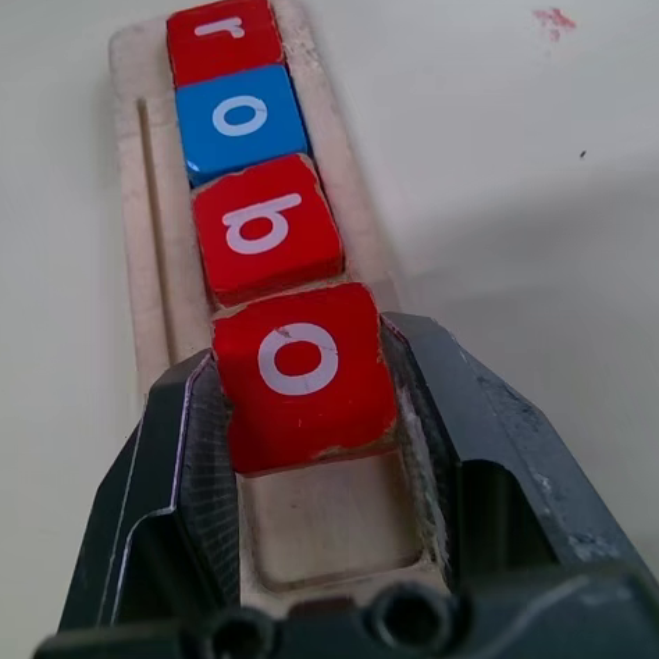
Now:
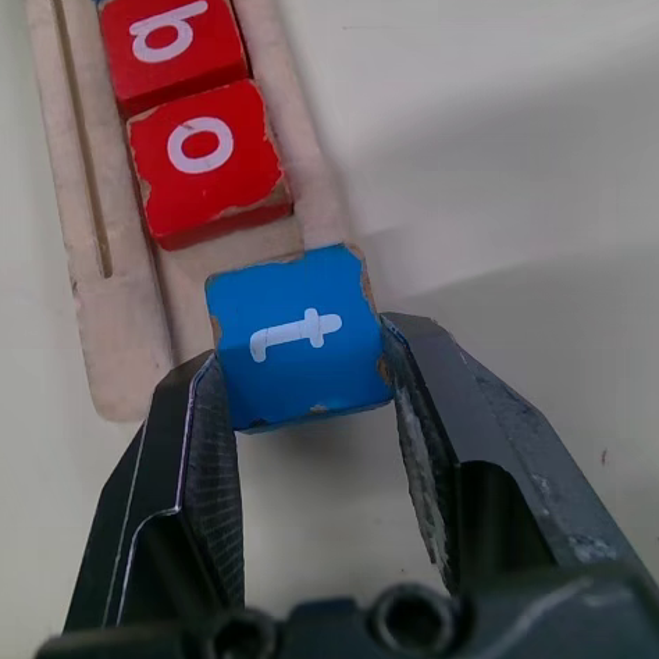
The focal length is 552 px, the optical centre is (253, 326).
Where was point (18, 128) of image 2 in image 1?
[105, 300]
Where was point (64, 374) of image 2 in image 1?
hidden
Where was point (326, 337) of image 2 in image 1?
moved
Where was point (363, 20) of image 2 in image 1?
[448, 203]
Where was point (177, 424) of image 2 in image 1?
on the gripper
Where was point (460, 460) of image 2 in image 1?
on the gripper
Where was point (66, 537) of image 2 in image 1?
out of view
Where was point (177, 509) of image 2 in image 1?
on the gripper
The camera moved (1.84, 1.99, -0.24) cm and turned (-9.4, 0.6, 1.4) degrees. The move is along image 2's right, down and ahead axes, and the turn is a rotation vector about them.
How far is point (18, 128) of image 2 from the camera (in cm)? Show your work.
Same point in image 1: (105, 300)
Lens distortion: small
Without the rotation = (105, 300) rotated by (9.4, -0.6, -1.4) degrees = (94, 211)
Disparity in y = 211 − 128 = 83 px
Pixels from centre = 211 − 326 = -115 px
Depth = (focal length × move down − pixels from centre × move ahead) / disparity = (552 × 1.99 − (-115) × (-0.24)) / 83 = (1098.48 − 27.6) / 83 = 1070.88 / 83 = 12.9 cm
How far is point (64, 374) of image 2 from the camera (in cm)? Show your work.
Same point in image 1: hidden, so can't triangulate
Depth by eye ≈ 11.0 cm
